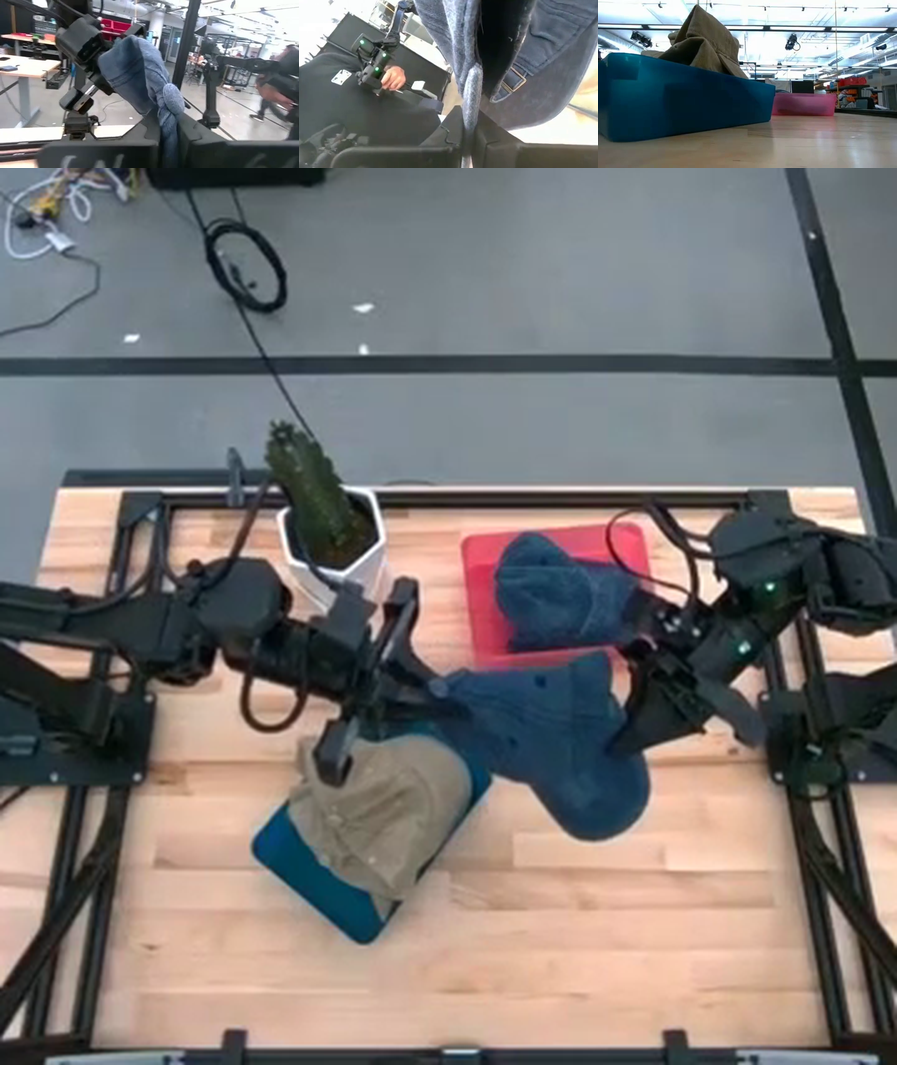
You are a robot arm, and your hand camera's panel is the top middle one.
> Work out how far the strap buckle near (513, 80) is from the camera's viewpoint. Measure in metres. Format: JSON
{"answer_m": 0.2}
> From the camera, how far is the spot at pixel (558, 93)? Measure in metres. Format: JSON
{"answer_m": 0.2}
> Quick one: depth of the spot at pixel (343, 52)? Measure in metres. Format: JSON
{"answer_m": 2.1}
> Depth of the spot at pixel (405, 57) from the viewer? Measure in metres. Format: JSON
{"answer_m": 2.5}
